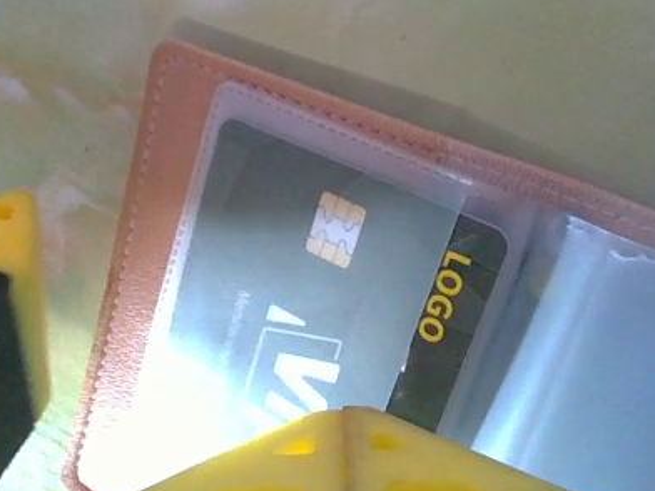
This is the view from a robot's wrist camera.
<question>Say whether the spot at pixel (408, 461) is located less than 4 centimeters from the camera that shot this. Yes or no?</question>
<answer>no</answer>
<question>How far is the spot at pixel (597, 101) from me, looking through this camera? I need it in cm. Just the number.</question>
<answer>9.6</answer>
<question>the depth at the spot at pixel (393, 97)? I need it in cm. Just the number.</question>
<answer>10.9</answer>
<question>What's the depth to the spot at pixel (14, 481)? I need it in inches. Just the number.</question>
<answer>6.7</answer>
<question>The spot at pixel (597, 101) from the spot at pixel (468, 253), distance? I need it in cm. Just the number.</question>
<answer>3.1</answer>
